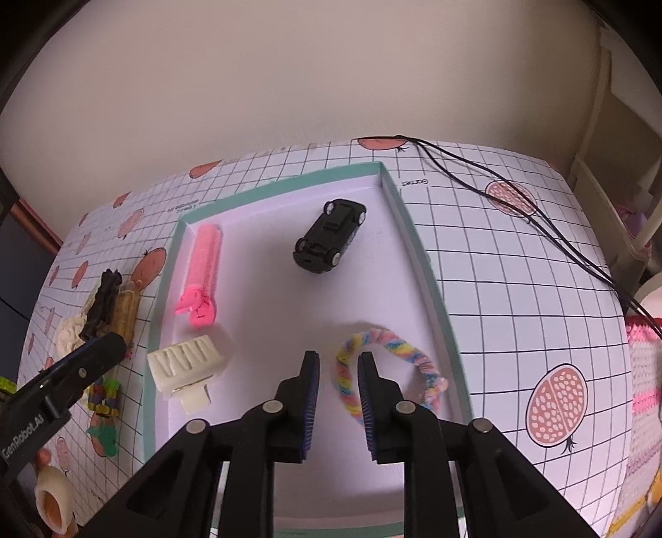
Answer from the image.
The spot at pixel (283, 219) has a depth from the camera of 24.7 centimeters.
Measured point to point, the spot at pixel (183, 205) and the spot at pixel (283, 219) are 19.6 centimeters apart.
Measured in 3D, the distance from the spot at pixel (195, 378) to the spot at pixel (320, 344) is 9.2 centimeters.
